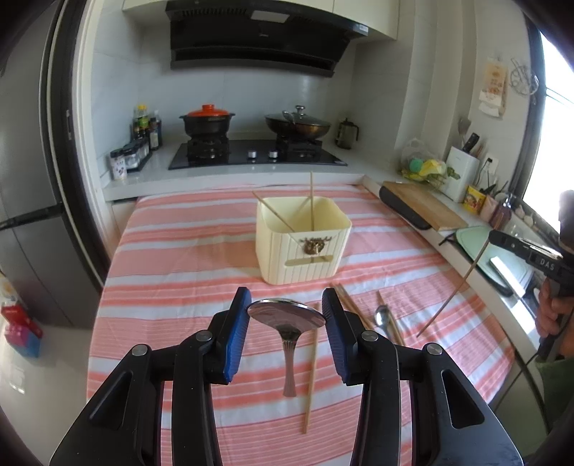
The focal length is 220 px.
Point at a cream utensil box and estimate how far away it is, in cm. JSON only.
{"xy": [305, 254], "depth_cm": 39.0}
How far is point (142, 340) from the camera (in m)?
0.280
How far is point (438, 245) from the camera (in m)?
0.531
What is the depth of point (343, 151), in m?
1.181
